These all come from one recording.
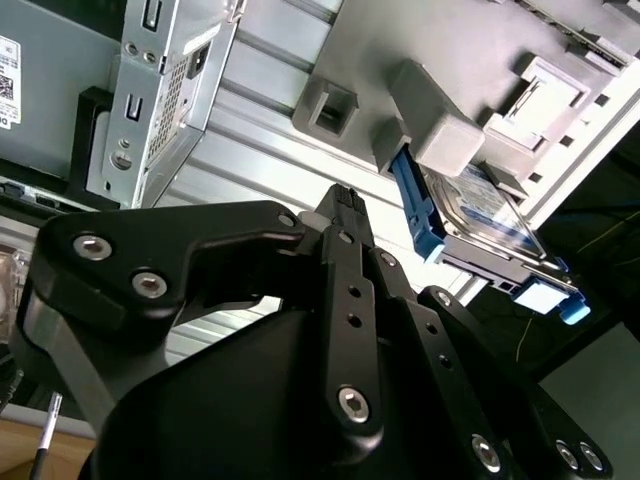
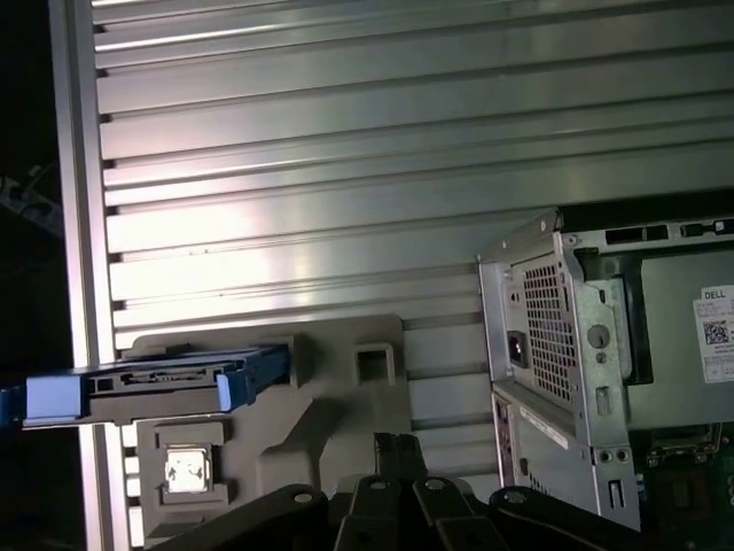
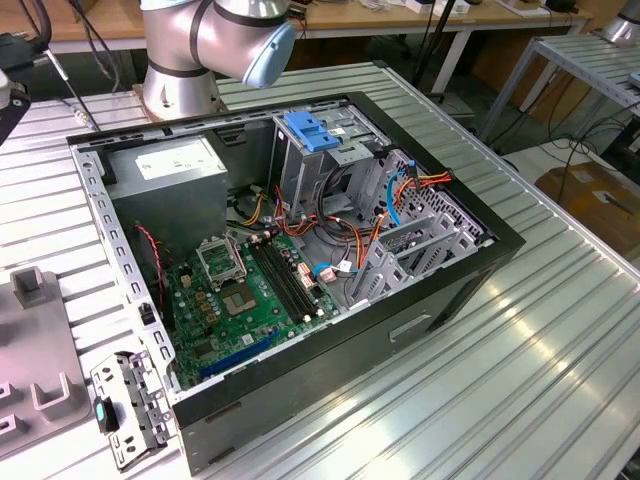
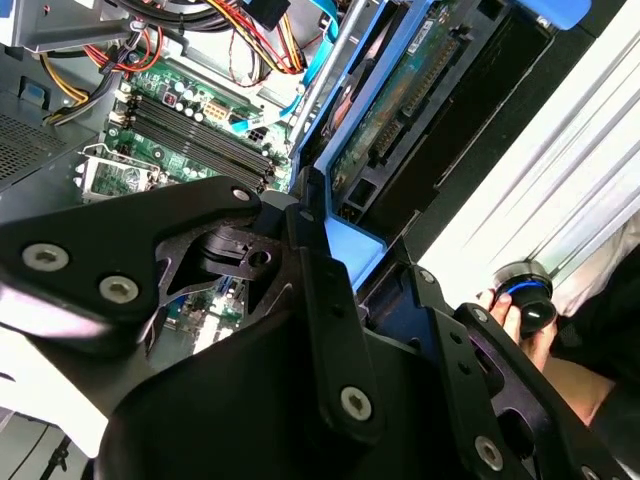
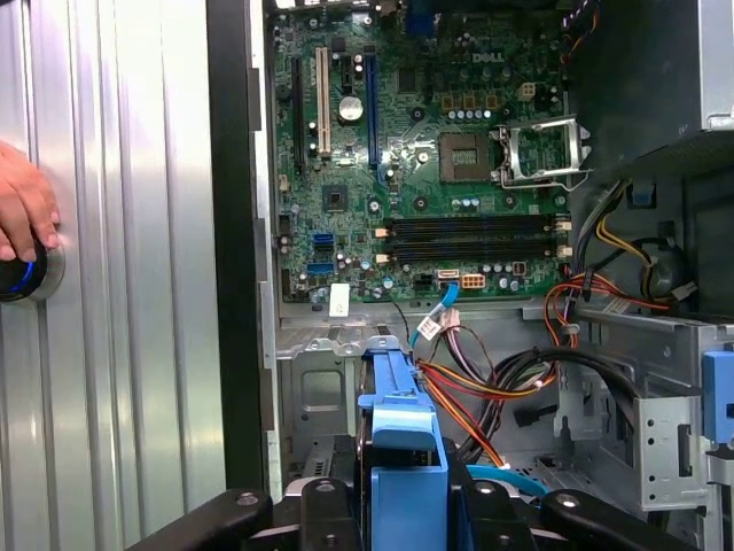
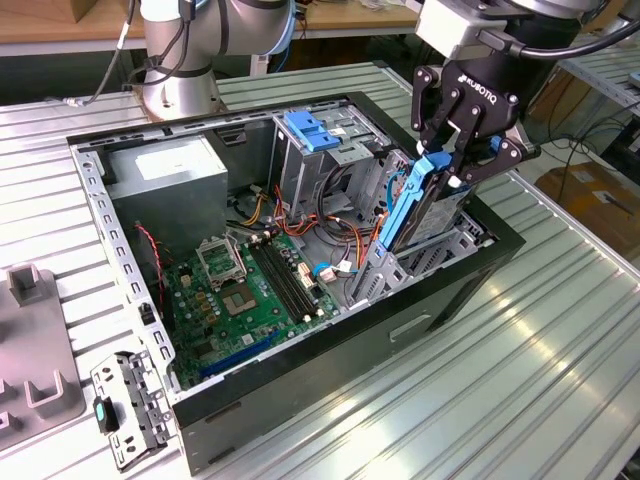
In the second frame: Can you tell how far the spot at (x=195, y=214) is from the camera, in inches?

14.7 inches, roughly.

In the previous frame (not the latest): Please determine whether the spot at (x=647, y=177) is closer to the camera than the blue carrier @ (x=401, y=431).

nope

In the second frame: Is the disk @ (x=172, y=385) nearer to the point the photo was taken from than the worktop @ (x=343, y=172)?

yep

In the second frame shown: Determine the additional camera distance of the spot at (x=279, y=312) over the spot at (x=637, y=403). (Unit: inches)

Looks like 6.6 inches.

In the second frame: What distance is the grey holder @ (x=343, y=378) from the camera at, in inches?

That's 14.1 inches.

